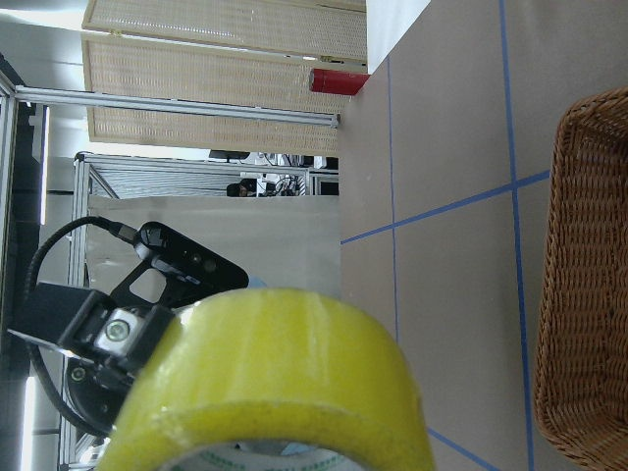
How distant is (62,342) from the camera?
233mm

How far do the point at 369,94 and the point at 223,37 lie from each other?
0.774 metres

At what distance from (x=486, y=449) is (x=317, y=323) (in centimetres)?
63.1

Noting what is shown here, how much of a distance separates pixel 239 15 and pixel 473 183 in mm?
1338

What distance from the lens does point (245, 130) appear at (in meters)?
1.739

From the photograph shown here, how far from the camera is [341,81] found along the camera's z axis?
1210mm

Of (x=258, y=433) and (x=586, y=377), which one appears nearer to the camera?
(x=258, y=433)

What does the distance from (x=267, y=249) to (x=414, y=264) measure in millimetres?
954

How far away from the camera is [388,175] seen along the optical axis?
104.0 cm

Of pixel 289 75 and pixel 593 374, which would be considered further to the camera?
pixel 289 75

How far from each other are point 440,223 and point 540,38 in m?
0.336

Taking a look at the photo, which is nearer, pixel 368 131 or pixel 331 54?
pixel 368 131

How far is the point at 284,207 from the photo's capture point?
5.981ft

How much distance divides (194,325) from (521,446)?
0.578m

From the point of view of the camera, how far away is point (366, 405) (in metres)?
0.149

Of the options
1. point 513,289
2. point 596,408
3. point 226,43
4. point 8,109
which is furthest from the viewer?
point 226,43

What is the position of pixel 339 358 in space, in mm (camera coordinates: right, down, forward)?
(9, 43, 158)

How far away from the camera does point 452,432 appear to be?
0.759 meters

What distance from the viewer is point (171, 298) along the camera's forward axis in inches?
13.57

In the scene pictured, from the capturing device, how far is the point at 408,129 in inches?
37.05

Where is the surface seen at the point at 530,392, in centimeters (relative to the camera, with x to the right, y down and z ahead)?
(27.9, 20.5, 58.3)

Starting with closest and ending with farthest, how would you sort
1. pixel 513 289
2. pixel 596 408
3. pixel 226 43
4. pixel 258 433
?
pixel 258 433, pixel 596 408, pixel 513 289, pixel 226 43

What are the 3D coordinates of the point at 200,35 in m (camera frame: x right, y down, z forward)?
(-0.409, -0.714, 1.630)
